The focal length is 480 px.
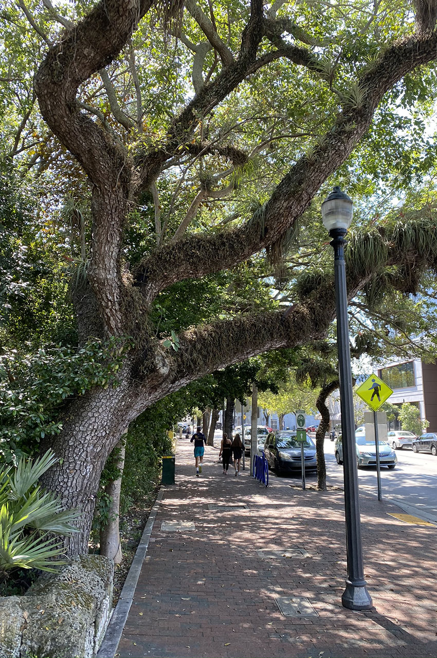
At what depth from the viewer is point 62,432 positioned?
5.23 metres

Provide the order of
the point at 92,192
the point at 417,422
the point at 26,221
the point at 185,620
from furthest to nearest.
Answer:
the point at 417,422 > the point at 26,221 > the point at 92,192 > the point at 185,620

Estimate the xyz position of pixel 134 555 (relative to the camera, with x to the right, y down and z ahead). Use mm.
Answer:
(-1230, 3342, 7098)

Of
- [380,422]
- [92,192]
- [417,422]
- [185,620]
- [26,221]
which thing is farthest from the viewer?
[417,422]

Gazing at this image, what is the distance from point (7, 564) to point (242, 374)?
514 inches

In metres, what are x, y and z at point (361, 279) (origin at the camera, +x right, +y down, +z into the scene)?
(1.99, -0.68, 6.71)

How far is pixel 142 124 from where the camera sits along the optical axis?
8.53m

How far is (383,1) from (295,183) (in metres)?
4.90

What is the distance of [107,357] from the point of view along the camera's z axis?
213 inches

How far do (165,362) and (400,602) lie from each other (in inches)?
148

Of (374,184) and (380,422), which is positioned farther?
(380,422)

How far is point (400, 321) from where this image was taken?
42.9 ft

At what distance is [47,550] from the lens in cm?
455

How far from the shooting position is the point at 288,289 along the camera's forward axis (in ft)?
34.6

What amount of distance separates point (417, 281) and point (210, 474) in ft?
42.8

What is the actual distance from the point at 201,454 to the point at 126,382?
1331cm

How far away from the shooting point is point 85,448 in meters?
5.21

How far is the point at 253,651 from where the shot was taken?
4.19 meters

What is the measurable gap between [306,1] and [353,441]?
720 centimetres

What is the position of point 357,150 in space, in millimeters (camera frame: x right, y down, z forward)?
(2797, -3593, 9695)

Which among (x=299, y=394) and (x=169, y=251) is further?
(x=299, y=394)

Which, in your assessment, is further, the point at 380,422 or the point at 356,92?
the point at 380,422

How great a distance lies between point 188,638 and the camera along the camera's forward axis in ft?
14.5
